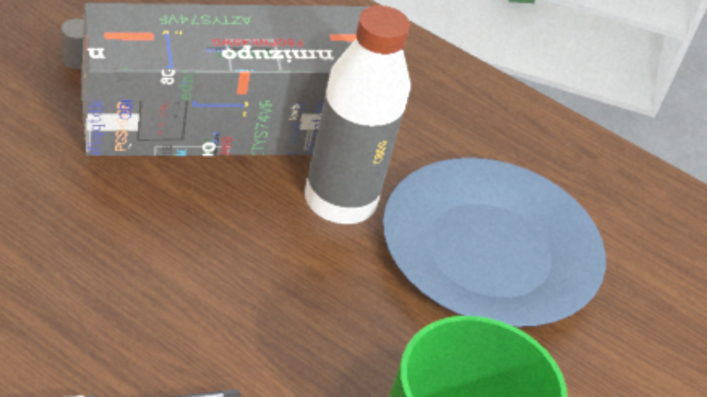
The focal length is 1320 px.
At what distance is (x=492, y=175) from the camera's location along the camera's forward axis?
2.996ft

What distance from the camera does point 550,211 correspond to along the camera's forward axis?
2.958ft

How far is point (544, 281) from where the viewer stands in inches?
34.10

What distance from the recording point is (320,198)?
0.867 m

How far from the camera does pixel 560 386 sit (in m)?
0.696

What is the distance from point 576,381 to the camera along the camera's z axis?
81.9 cm

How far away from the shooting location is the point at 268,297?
821mm

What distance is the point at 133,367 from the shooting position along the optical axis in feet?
2.511

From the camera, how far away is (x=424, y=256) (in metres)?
0.856
